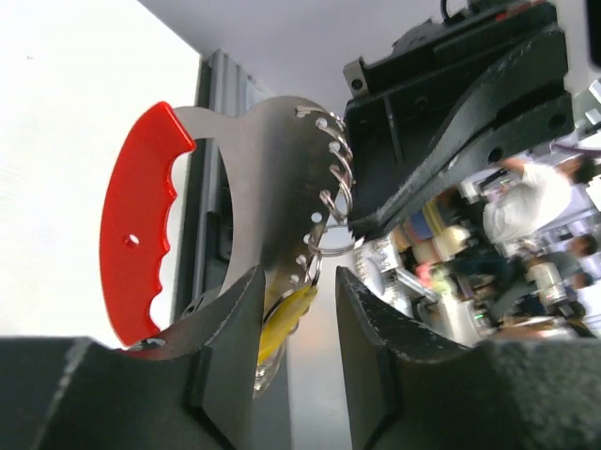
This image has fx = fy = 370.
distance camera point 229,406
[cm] Approximately 8.3cm.
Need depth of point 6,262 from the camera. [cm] Approximately 26.0cm.
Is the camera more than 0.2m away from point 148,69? Yep.
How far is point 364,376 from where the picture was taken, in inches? Approximately 3.2in.
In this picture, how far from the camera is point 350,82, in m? Approximately 0.194m.
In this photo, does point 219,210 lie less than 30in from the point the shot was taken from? Yep.
